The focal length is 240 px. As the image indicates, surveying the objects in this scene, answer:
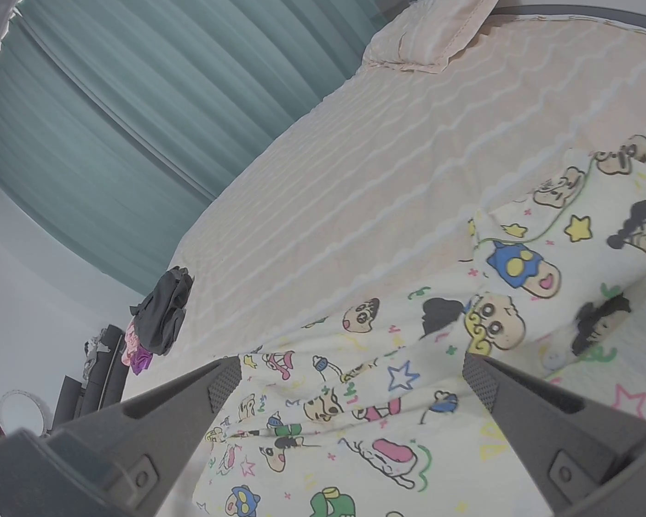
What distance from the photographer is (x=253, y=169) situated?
1.075 meters

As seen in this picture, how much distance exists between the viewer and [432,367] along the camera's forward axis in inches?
5.89

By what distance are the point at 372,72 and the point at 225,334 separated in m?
0.973

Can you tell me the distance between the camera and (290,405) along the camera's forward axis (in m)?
0.212

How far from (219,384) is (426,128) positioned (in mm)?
408

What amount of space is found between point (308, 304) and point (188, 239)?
4.161ft

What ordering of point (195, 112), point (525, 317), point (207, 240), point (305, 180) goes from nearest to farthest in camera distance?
1. point (525, 317)
2. point (305, 180)
3. point (207, 240)
4. point (195, 112)

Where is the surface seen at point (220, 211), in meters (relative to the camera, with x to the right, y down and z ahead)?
(-0.478, -0.214, 1.054)

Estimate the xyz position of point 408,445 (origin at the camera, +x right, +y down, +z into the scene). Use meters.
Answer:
(0.056, 0.131, 0.135)

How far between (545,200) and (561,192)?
0.67 inches

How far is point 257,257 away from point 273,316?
0.584ft

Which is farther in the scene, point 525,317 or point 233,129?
point 233,129

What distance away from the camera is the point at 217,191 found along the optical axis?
1628 mm

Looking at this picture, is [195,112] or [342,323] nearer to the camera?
[342,323]

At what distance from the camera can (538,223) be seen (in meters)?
0.150

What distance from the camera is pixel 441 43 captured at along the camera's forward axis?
0.395m

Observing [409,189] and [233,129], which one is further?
[233,129]

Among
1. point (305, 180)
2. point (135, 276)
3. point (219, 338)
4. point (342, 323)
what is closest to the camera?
point (342, 323)

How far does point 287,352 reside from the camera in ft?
0.858

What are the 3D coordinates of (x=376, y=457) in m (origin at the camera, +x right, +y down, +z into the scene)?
(0.035, 0.147, 0.143)

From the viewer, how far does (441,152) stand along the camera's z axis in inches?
10.95

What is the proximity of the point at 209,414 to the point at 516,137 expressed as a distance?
350 mm

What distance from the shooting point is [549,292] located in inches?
4.32
